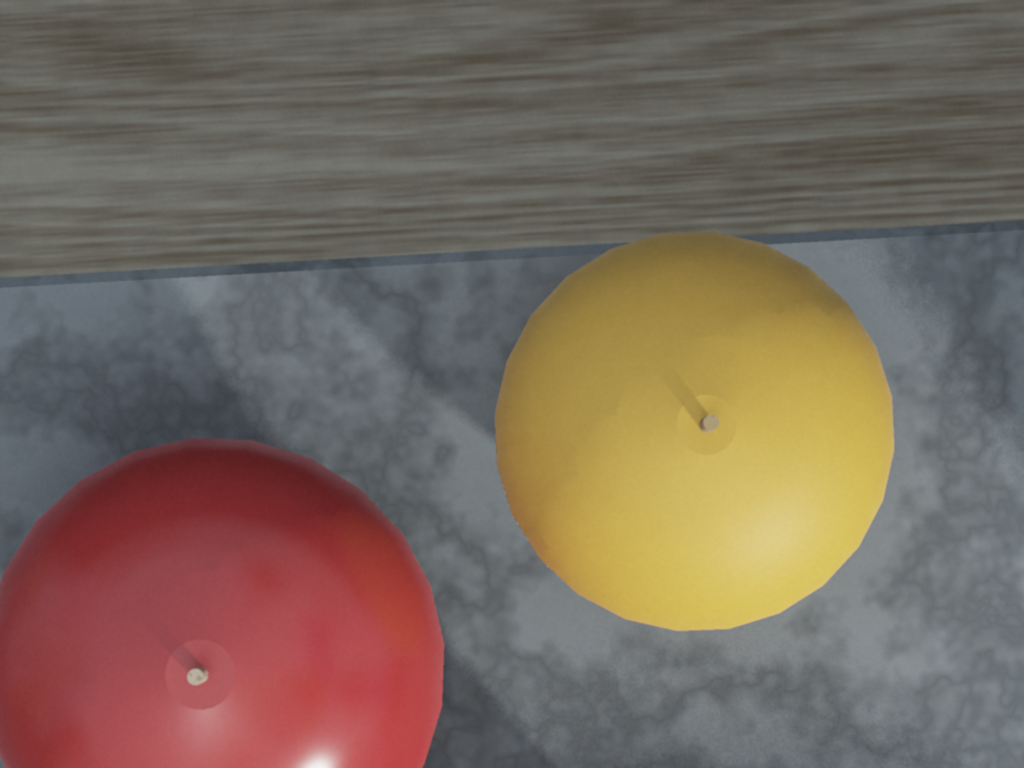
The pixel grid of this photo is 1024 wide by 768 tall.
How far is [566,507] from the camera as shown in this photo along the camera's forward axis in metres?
0.564

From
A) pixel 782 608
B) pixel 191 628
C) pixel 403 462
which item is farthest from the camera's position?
pixel 403 462

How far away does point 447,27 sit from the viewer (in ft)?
4.082

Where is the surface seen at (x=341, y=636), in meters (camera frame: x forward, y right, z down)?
(0.549, -0.027, 0.040)

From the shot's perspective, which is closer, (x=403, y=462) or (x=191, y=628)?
(x=191, y=628)

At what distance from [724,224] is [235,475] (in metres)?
0.698

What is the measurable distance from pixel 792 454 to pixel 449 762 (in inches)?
3.84

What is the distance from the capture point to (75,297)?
2.022 ft

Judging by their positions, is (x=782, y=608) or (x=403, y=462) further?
(x=403, y=462)

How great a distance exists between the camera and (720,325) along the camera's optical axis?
55.8 cm

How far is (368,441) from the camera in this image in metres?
0.616

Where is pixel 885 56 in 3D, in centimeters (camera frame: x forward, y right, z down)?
(124.7, 13.5, -11.8)

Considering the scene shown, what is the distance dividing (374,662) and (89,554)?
4.9 cm

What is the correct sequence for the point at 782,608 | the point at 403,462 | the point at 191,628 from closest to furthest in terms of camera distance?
the point at 191,628 < the point at 782,608 < the point at 403,462

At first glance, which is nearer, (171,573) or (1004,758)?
(171,573)

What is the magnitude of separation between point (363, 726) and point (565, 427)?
0.192ft

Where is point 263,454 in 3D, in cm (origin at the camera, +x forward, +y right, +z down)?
(56.8, -4.1, 1.2)

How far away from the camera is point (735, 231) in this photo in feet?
4.077

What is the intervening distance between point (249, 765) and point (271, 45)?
723mm

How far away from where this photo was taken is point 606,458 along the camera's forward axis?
557 millimetres

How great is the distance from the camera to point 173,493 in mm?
555

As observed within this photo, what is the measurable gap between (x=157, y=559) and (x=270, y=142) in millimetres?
704

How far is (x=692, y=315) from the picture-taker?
1.835 ft
